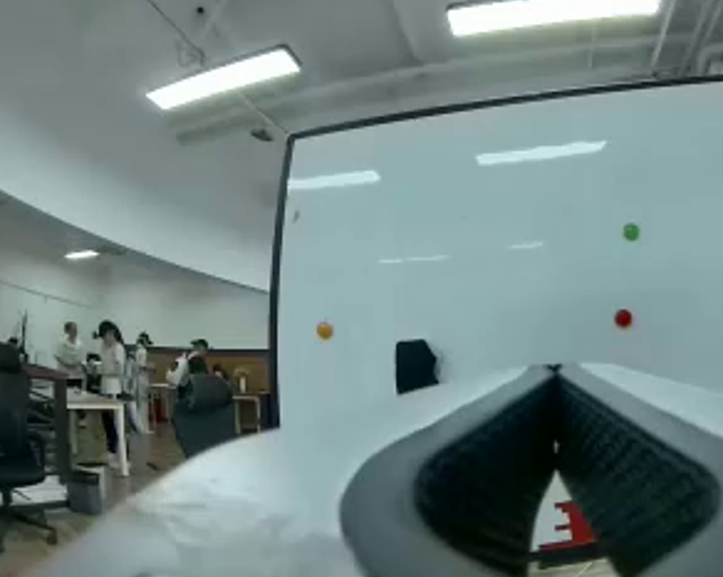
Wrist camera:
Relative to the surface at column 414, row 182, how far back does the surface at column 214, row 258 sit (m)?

4.41 metres

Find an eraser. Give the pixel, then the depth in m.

column 414, row 370, 0.66 metres

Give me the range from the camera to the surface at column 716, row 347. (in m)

0.46 metres

